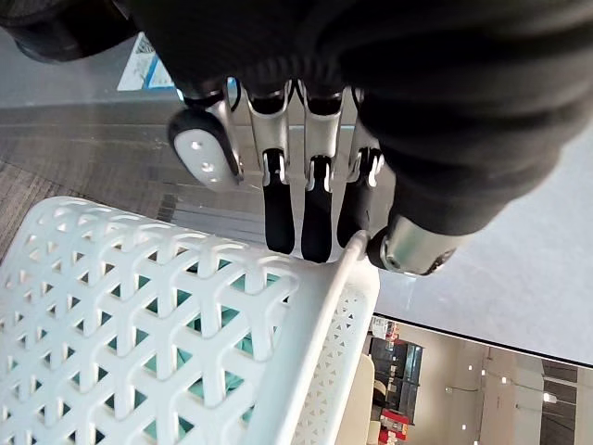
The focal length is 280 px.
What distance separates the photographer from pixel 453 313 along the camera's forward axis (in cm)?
56.8

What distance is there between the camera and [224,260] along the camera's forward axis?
11.8 cm

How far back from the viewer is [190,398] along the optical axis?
0.325 feet

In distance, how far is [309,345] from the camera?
0.290 ft

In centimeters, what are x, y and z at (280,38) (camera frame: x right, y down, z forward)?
(-0.4, -3.5, 5.0)

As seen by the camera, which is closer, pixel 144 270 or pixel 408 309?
pixel 144 270

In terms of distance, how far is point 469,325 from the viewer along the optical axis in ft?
1.817

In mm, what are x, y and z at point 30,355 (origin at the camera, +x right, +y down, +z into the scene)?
(-130, 59, 132)

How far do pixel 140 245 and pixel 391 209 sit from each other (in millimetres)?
115

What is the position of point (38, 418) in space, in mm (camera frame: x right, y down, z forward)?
(-118, 84, 123)

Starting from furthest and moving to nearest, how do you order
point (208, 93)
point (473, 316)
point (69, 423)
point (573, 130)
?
point (473, 316), point (69, 423), point (208, 93), point (573, 130)

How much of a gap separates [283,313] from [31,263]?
5.96 inches

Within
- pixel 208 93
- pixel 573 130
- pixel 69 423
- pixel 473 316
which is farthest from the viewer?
pixel 473 316

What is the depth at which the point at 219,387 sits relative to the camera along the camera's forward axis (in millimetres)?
96

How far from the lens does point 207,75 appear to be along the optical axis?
6.3cm

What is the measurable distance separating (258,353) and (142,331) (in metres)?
0.058

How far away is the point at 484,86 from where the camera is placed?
40 mm

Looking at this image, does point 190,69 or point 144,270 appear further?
point 144,270

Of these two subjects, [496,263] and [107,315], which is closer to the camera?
[107,315]

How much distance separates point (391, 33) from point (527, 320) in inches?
26.20

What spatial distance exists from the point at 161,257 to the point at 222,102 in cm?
7.5

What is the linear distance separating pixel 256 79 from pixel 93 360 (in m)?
0.134

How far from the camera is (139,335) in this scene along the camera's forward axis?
0.119 metres
